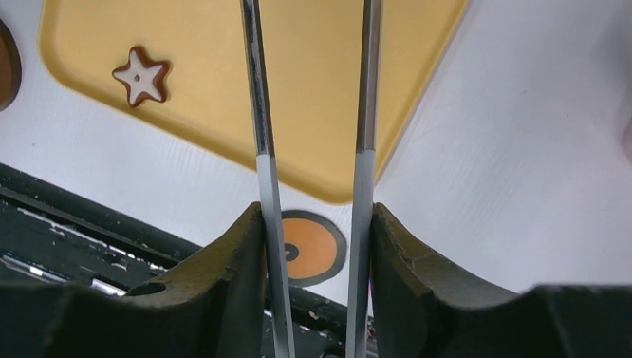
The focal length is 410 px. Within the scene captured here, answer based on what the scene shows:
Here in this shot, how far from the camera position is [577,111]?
0.319 metres

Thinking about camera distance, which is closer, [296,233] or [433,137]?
[433,137]

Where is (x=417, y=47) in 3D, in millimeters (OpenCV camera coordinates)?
(79, -103, 315)

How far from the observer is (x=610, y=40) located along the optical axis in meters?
0.298

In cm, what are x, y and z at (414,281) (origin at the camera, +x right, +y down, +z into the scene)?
(1.9, 1.9, 7.8)

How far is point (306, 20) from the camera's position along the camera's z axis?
1.046 ft

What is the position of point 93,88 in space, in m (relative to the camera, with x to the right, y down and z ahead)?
(-0.196, -0.079, 0.360)

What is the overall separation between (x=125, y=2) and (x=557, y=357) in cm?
37.9

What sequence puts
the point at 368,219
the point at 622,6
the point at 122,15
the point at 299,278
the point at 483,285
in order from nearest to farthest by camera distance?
the point at 483,285 → the point at 368,219 → the point at 622,6 → the point at 122,15 → the point at 299,278

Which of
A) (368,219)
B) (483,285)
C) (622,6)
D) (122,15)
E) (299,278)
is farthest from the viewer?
(299,278)

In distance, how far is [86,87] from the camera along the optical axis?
359 millimetres

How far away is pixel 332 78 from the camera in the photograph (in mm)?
332

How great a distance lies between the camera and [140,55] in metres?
0.339

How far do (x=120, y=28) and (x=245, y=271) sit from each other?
32.1cm

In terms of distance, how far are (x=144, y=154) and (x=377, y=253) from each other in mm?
325

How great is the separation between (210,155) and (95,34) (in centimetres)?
13.8

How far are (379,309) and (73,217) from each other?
1.340 ft

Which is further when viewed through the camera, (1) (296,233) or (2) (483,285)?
(1) (296,233)

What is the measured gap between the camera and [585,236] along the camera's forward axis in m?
0.357

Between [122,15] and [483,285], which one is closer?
[483,285]

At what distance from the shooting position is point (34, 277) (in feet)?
1.451

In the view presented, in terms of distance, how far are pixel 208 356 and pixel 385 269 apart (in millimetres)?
48

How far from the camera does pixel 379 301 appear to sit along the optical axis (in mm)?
109
